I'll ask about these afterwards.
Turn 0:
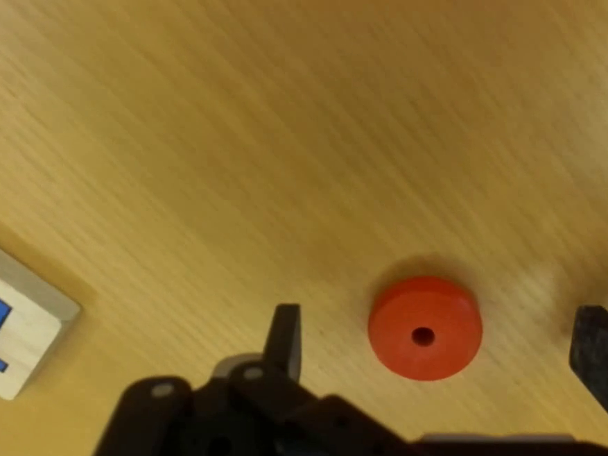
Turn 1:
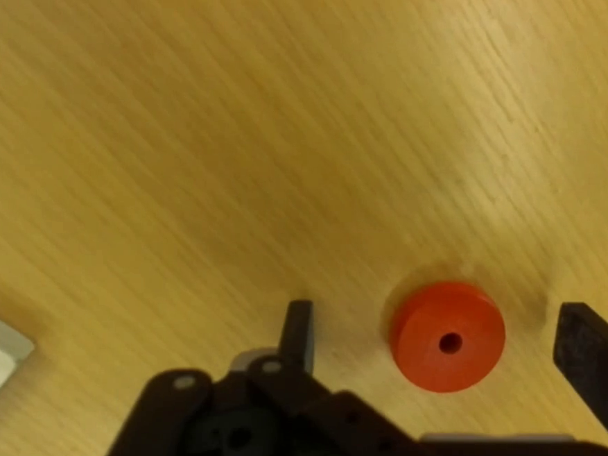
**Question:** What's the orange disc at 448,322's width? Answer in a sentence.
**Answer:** To fit around the orange disc at 448,322, the fingers should spread 3.7 centimeters.

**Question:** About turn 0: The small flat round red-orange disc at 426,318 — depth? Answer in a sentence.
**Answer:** The small flat round red-orange disc at 426,318 is at a depth of 16.3 centimeters.

